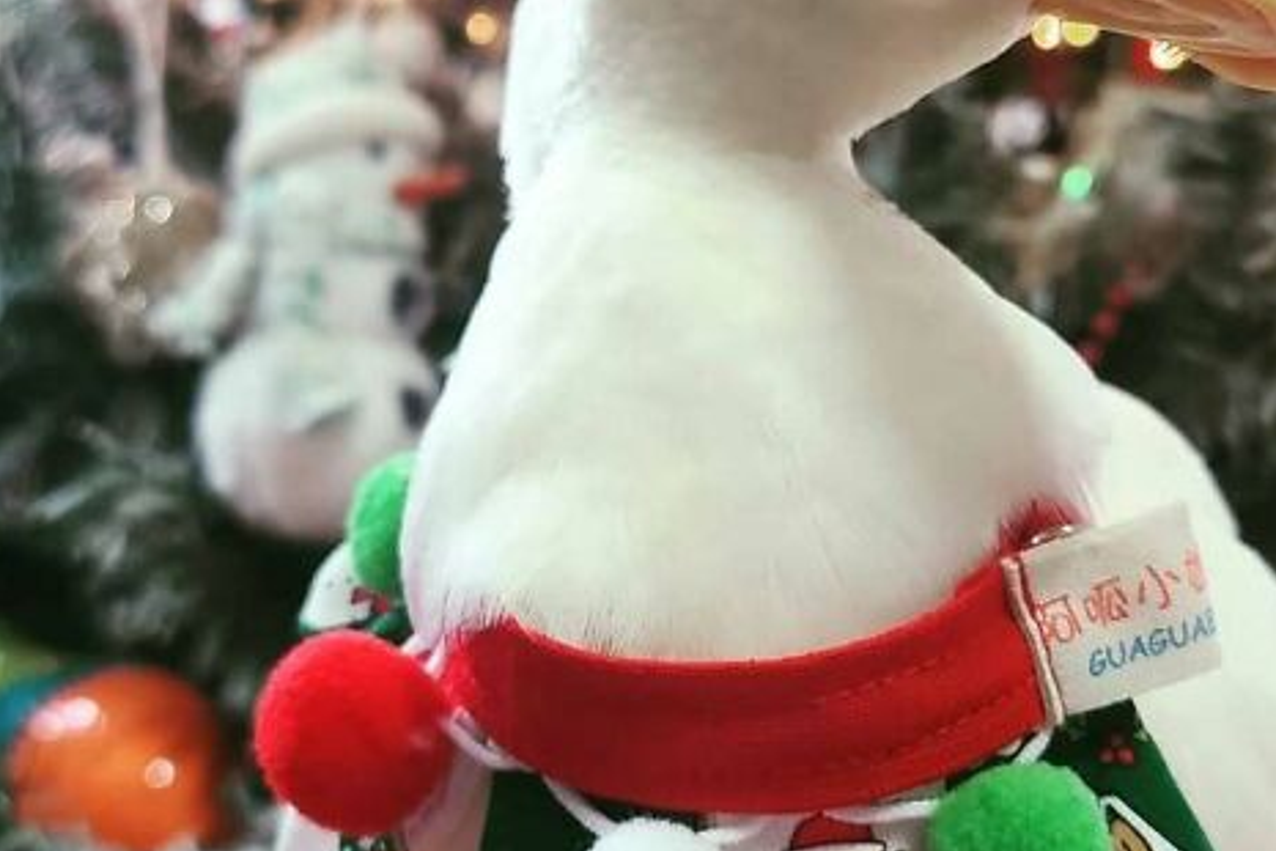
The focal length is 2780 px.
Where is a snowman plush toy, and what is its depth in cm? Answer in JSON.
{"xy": [319, 278], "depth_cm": 59.7}
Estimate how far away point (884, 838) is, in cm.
39.6
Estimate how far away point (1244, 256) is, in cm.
60.5
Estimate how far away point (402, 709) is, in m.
0.405
